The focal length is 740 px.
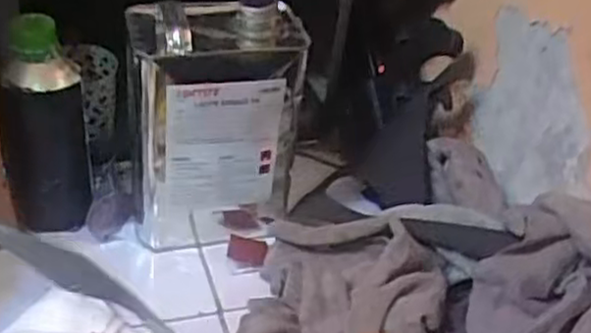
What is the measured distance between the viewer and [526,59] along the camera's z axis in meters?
0.798

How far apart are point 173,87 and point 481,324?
0.338 m

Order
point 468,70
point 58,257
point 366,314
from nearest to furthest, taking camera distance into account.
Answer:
point 366,314
point 58,257
point 468,70

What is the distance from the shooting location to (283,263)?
739 millimetres

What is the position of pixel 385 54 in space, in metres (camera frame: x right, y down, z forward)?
(0.106, -0.134, 0.921)

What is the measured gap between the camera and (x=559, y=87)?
761mm

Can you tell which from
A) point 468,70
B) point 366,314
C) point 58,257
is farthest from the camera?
point 468,70

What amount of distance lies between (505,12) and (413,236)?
0.277m

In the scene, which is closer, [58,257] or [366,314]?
[366,314]

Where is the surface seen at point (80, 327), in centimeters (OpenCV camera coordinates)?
(-19.6, 14.6, 65.2)

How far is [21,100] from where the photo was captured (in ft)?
2.242

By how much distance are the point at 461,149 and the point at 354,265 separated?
189mm

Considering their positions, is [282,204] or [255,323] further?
[282,204]

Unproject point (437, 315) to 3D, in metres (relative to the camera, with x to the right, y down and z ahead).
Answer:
(0.124, 0.132, 0.660)

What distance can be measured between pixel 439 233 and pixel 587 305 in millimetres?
150

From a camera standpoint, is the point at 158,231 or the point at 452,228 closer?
the point at 452,228

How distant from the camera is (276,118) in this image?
71.7 centimetres

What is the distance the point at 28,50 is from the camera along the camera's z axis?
26.55 inches

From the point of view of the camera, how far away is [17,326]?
0.643 m

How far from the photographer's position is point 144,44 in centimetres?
68.2

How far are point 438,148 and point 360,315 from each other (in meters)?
0.246

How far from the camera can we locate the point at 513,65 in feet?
2.657

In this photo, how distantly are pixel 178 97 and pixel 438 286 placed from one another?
29.4 cm
